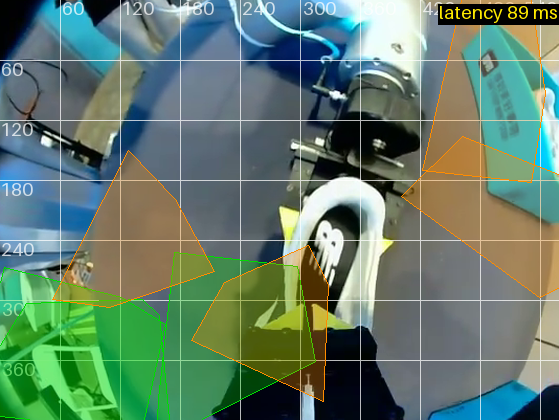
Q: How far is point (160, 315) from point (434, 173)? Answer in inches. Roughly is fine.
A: 17
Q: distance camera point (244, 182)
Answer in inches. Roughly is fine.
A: 11
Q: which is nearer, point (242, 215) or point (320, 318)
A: point (320, 318)
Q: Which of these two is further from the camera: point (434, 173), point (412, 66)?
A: point (434, 173)
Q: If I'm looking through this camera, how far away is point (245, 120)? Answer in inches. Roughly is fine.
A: 11
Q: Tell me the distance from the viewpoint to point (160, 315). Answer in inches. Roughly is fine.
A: 10
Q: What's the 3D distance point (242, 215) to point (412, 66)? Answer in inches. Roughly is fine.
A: 10
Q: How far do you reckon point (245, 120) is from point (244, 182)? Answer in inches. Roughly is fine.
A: 3
